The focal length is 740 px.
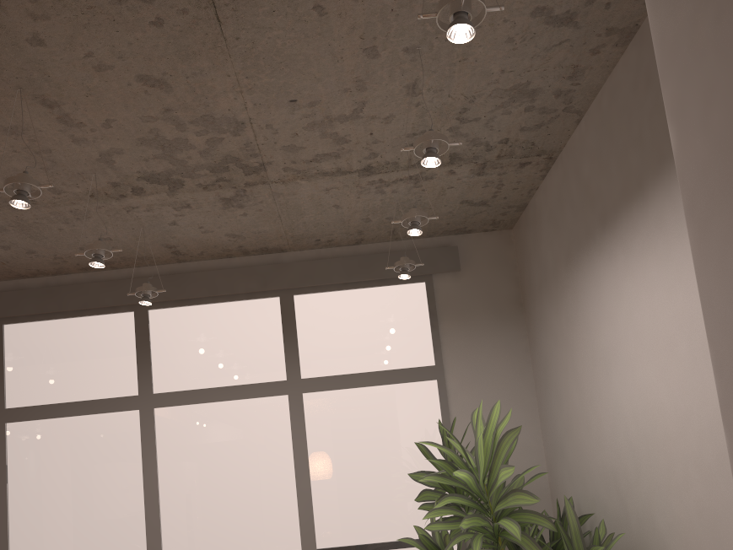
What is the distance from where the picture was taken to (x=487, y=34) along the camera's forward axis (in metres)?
2.92

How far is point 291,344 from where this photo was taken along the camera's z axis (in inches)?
200

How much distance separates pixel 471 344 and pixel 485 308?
0.27m

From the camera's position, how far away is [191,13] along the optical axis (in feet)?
8.48

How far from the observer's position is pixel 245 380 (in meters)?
5.03

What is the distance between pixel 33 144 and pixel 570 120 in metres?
2.50

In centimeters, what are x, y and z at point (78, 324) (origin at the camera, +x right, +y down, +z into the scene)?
(-201, 34, 512)

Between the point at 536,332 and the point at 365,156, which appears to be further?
the point at 536,332

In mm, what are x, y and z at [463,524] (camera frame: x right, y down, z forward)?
(413, 1058, 3095)

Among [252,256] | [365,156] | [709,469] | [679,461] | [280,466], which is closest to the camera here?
[709,469]

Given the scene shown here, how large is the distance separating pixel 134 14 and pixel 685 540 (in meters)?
2.79

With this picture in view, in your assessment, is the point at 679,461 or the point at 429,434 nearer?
the point at 679,461

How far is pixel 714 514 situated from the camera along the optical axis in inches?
103

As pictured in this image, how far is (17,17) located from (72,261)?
2.71 meters

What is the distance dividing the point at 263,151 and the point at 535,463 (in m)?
2.76

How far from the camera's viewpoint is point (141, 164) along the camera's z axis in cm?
364

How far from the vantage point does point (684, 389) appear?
110 inches

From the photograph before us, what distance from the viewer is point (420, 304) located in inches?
204

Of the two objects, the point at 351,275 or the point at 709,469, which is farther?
the point at 351,275

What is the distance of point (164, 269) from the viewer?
5.23 metres

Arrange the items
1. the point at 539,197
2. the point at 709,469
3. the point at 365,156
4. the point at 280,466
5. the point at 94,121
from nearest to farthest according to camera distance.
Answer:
the point at 709,469 → the point at 94,121 → the point at 365,156 → the point at 539,197 → the point at 280,466

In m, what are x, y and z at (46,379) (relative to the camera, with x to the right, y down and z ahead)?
(-2.20, 0.71, 5.01)

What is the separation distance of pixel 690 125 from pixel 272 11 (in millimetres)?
1824
